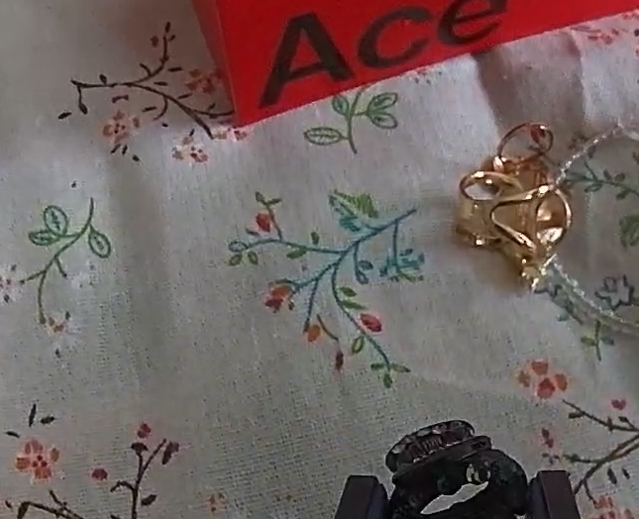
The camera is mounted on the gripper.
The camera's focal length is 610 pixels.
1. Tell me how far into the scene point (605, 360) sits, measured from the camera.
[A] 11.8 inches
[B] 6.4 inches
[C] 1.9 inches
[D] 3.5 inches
[B]
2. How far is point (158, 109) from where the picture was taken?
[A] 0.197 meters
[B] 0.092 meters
[A]
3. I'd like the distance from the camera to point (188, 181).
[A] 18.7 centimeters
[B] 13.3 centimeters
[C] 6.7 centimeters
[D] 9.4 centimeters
[A]
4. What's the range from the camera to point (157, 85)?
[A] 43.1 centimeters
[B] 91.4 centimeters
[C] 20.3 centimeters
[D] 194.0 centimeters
[C]
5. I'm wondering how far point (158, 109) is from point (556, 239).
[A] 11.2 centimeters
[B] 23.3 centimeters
[A]
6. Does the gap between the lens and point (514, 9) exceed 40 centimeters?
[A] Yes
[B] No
[B]
